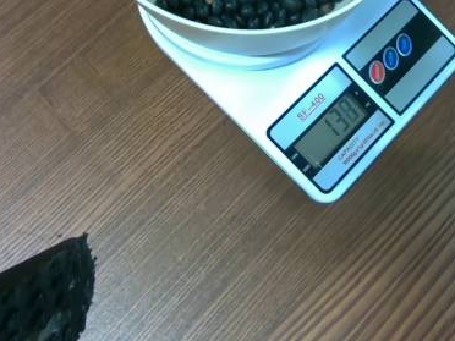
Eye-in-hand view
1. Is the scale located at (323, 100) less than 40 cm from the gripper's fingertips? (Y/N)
Y.
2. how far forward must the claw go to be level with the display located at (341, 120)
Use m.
0.162 m.
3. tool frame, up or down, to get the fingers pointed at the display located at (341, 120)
Down.
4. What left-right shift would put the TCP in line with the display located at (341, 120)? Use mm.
36 mm to the right.
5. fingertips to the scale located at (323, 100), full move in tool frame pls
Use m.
0.024 m to the right, 0.029 m down, 0.168 m forward.
